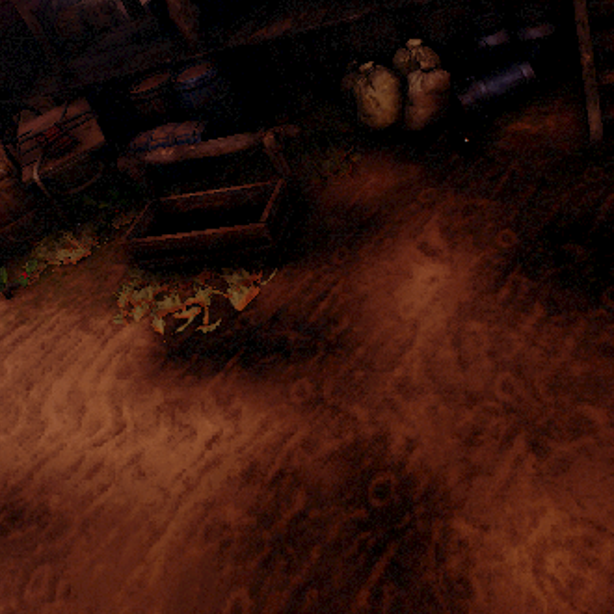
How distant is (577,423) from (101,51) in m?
8.49

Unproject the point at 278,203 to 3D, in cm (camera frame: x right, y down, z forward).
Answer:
(-25, -94, 527)

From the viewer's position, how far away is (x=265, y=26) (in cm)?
706

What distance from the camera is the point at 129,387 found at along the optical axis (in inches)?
194

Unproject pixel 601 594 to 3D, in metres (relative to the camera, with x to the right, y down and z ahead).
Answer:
(1.36, 1.30, 2.80)

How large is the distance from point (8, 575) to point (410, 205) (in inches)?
159

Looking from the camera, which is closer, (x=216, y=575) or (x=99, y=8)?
(x=216, y=575)

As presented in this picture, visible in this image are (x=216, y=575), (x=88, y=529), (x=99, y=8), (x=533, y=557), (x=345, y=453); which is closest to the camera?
(x=533, y=557)

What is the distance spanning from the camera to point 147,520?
13.1ft

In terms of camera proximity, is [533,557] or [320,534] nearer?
[533,557]

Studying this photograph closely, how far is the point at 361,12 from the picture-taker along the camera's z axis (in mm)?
6316

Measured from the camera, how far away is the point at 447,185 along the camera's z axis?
17.5 ft

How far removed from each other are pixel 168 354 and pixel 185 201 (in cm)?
161

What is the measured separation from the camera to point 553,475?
3237 millimetres

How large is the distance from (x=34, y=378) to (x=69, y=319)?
70cm

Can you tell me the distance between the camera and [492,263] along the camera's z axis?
4447mm

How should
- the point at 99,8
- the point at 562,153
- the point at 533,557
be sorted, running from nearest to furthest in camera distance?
the point at 533,557, the point at 562,153, the point at 99,8

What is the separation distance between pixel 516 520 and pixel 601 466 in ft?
1.79

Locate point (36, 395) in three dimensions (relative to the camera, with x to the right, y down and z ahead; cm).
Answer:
(-225, 71, 522)

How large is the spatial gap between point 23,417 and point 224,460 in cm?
204

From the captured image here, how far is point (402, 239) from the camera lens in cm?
502

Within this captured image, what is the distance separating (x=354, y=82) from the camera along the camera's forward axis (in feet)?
20.6

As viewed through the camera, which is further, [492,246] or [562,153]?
[562,153]
